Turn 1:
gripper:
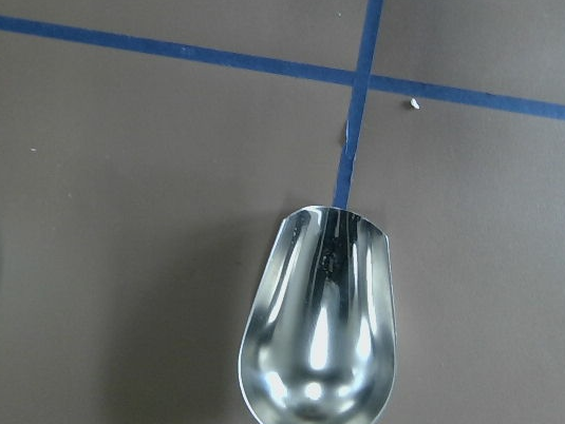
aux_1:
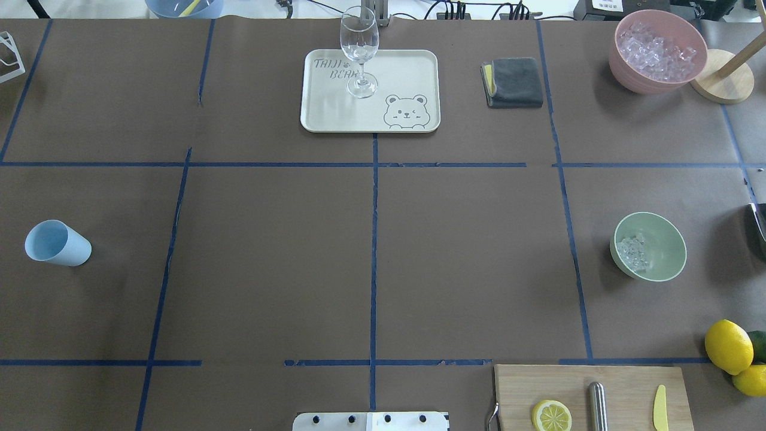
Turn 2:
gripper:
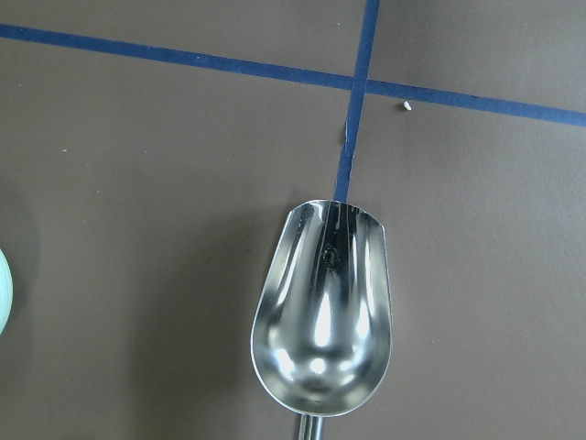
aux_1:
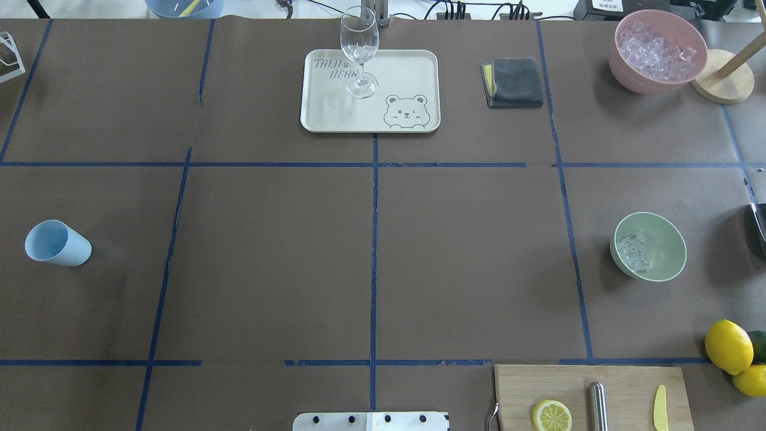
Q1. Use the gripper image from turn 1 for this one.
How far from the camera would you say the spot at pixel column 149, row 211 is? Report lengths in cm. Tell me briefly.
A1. It's roughly 33.8 centimeters from the lens.

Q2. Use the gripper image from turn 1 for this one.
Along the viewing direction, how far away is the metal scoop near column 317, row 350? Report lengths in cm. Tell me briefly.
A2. That's 31.1 centimeters.

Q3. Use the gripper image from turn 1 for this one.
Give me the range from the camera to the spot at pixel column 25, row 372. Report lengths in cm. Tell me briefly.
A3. I'd estimate 34.5 centimeters.

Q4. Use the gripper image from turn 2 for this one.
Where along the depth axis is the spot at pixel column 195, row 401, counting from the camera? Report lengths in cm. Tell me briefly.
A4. Maybe 33.2 centimeters.

